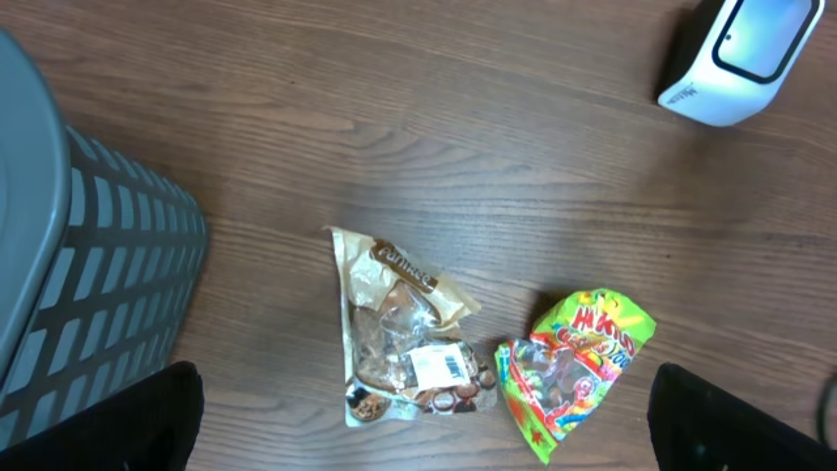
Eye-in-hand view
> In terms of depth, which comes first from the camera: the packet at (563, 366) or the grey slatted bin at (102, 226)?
Should be the grey slatted bin.
